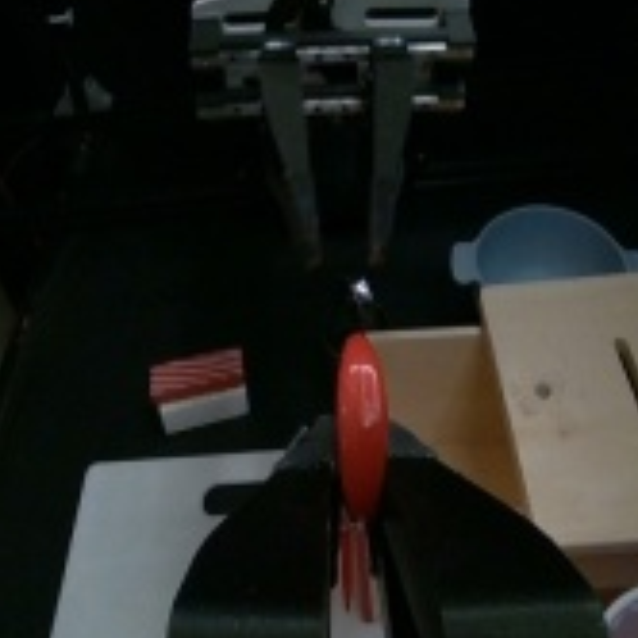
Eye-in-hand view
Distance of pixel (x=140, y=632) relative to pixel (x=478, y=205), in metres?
About 0.452 metres
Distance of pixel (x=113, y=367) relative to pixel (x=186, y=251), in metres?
About 0.129 metres
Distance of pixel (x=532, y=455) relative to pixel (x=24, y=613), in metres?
About 0.343 metres
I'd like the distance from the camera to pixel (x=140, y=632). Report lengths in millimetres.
About 387 millimetres
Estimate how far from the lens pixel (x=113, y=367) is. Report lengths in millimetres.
About 530 millimetres
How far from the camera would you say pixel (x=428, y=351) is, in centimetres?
About 42.4 centimetres
